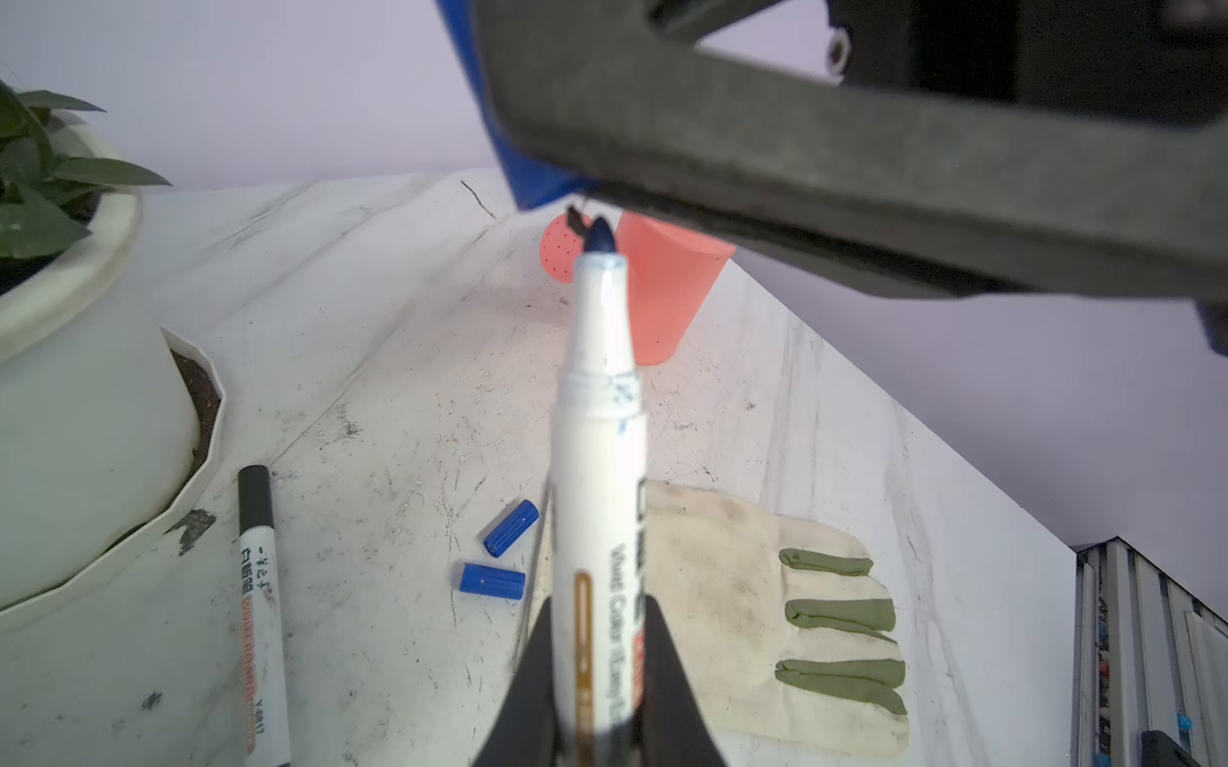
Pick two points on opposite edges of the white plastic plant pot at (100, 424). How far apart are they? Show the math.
Actual span ~ 14.7 cm
Edge pixels: (99, 202), (99, 571)
Span in pixels = 571 - 202 = 369 px
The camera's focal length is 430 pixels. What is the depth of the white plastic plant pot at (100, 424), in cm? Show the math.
Depth = focal length * actual span / span in pixels = 430 * 14.7 / 369 = 17.1 cm
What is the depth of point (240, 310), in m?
0.30
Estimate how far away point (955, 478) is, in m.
0.44
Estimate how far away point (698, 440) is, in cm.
36.0
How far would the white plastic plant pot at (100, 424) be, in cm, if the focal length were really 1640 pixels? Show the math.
Depth = focal length * actual span / span in pixels = 1640 * 14.7 / 369 = 65.3 cm
